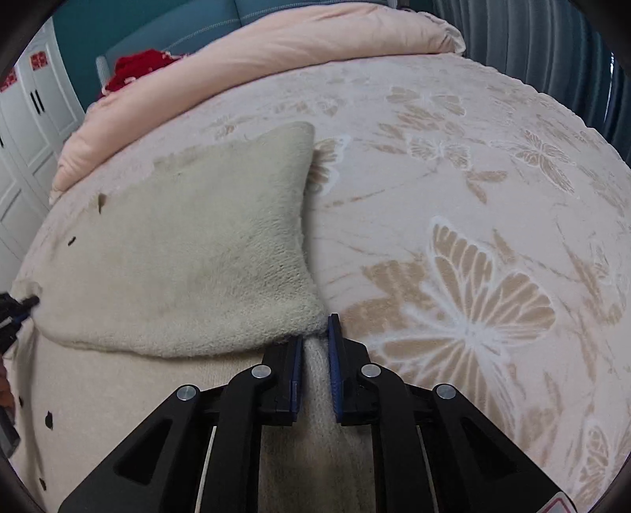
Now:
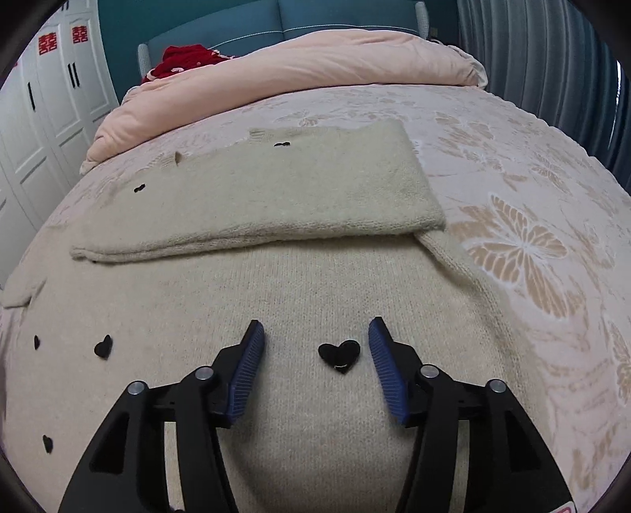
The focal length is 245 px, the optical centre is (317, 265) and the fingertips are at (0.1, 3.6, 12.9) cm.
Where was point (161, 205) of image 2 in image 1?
[79, 271]
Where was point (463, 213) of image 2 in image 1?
[367, 281]
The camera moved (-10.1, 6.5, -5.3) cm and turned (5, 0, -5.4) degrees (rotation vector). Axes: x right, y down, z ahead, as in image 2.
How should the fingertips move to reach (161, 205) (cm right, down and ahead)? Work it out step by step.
Match in image 1: (79, 271)
Lens distortion: too large to triangulate
Estimated depth ≈ 22.8 cm
Right of the camera ≈ -17.4 cm
Down from the camera ≈ -6.7 cm
Offset = (right, down, depth) − fingertips = (-17.4, -6.7, 22.8) − (0.1, 3.6, 12.9) = (-17.5, -10.3, 9.9) cm
Would the fingertips close on that exact spot? no
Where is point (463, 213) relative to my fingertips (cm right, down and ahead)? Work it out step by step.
Match in image 1: (367, 281)
Lens distortion: too large to triangulate
Estimated depth ≈ 18.0 cm
Right of the camera ≈ 12.6 cm
Down from the camera ≈ -4.4 cm
Offset = (right, down, depth) − fingertips = (12.6, -4.4, 18.0) − (0.1, 3.6, 12.9) = (12.5, -8.0, 5.1) cm
Would the fingertips close on that exact spot? no
